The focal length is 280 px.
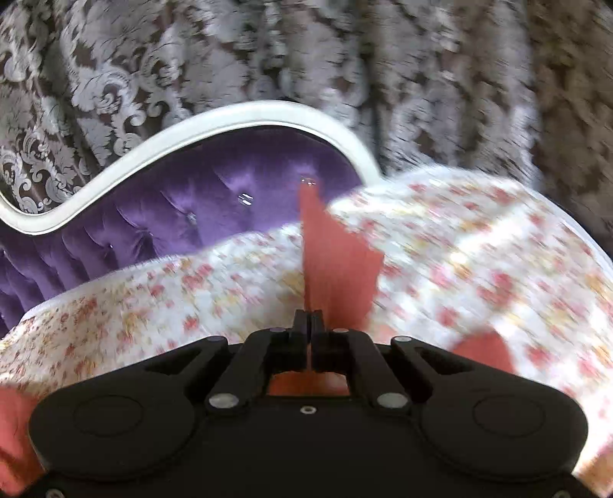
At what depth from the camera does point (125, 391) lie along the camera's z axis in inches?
2.00

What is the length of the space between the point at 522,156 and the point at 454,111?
175 millimetres

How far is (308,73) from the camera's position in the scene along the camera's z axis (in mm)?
425

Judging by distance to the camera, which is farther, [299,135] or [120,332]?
[299,135]

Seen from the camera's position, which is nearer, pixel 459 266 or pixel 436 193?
pixel 459 266

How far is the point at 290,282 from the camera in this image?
0.373m

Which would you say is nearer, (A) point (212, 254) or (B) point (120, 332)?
(B) point (120, 332)

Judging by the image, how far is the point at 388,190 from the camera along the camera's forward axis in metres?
0.486

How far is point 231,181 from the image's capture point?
453 mm

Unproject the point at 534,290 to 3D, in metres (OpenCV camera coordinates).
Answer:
(0.269, 0.048, 0.261)

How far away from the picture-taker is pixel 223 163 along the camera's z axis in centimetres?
44.1

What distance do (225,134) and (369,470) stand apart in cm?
48.4

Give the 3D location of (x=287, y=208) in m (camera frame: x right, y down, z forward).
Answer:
(-0.038, -0.071, 0.489)

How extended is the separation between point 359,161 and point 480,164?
265 millimetres

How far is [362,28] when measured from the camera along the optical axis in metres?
0.396

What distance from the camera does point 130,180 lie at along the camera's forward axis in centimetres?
43.8

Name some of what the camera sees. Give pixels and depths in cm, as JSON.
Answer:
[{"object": "damask-patterned curtain", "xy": [345, 57], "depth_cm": 41.3}, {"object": "floral bedspread", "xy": [479, 249], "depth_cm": 32.9}]

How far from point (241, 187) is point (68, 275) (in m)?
0.477
